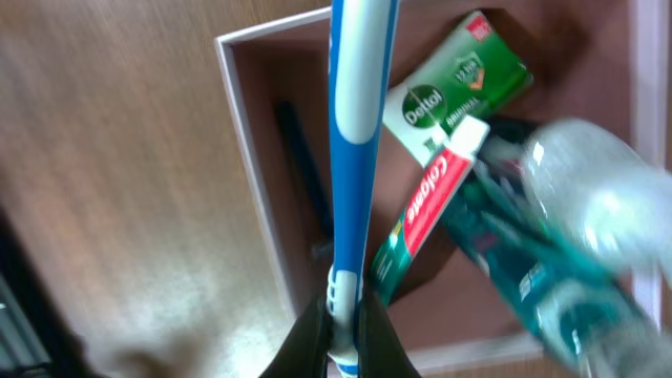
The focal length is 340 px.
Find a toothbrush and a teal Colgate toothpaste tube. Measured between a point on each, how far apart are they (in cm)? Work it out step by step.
Toothbrush: at (362, 19), depth ≈ 4.7 cm
Teal Colgate toothpaste tube: at (452, 164), depth ≈ 21.1 cm
Offset across the image ≈ 7.0 cm
Depth offset = 21.1 - 4.7 = 16.4 cm
Straight-line distance = sqrt(offset across the image^2 + depth offset^2) = sqrt(7.0^2 + 16.4^2) = 17.8 cm
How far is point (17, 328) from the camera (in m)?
0.291
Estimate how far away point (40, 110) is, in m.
0.258
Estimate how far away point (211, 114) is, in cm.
25.4
